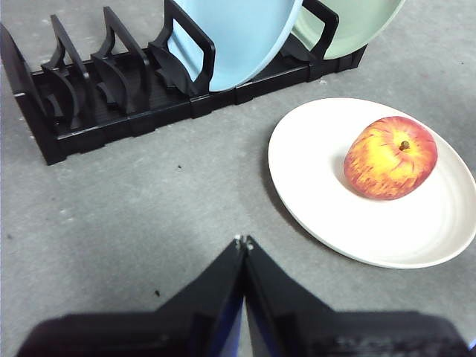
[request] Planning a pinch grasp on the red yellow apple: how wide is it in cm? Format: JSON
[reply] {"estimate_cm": 8.0}
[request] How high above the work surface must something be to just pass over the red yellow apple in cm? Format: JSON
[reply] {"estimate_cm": 7.0}
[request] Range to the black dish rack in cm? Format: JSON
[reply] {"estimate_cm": 32.6}
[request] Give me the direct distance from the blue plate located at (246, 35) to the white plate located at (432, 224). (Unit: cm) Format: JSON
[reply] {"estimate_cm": 26.1}
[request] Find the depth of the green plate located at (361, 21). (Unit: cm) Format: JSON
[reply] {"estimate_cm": 41.0}
